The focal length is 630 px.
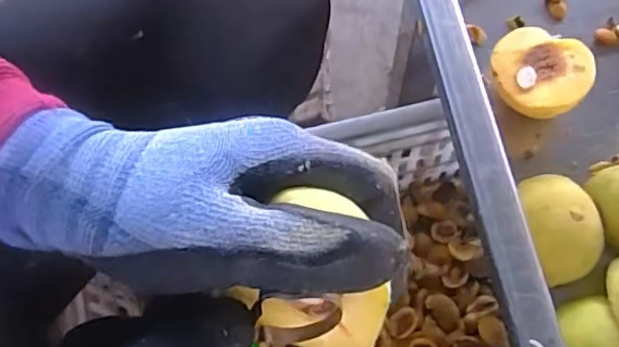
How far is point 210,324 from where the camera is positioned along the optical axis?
0.680 ft

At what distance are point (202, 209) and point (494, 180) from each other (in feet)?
0.578

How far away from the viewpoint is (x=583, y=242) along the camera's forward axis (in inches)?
13.34

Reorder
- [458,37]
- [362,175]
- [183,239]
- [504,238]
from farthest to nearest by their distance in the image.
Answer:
[458,37] > [504,238] > [362,175] > [183,239]

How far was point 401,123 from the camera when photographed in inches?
20.71

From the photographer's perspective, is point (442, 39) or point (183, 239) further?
point (442, 39)

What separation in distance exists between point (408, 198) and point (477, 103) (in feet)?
1.233

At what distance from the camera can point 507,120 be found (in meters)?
0.389

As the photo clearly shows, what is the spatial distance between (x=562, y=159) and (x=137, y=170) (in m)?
0.270

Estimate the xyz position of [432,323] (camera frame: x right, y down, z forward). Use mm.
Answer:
(122, 148, 620)

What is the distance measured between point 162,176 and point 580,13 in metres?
0.328

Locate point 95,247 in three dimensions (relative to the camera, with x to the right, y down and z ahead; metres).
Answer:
(-0.070, 0.024, 0.210)

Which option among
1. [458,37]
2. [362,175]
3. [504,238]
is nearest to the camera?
[362,175]

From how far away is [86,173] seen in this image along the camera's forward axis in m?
0.216

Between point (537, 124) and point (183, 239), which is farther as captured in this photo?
point (537, 124)

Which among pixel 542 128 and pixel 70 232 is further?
pixel 542 128

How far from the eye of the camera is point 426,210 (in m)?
0.696

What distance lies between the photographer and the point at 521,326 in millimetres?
293

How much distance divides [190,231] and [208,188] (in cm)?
1.5

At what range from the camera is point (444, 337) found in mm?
614

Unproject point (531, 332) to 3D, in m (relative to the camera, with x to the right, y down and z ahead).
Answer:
(0.104, 0.074, 0.292)

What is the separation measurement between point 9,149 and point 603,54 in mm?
357

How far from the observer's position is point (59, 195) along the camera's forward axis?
8.45 inches
